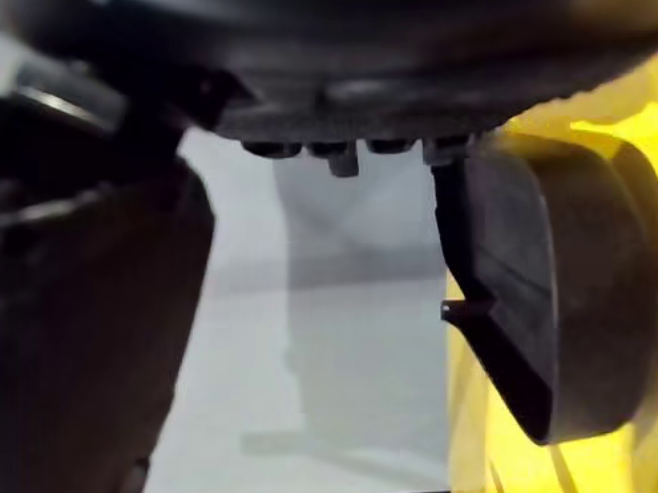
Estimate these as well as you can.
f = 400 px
is the spot at pixel [617, 75] closer than 100 millimetres to the camera
True or false? -> true
In this picture, how far from the camera is the spot at pixel [266, 146]? -> 98 millimetres
Say the depth of the spot at pixel [263, 113]. -> 68 millimetres
Quick one: depth of the spot at pixel [315, 435]? -> 816 millimetres
What's the camera depth reading for the spot at pixel [4, 267]? -> 40 millimetres
How far is the spot at pixel [318, 25] from the spot at pixel [4, 267]? -> 43 millimetres
Distance between the spot at pixel [479, 84] and the spot at pixel [263, 113] please -> 34 millimetres
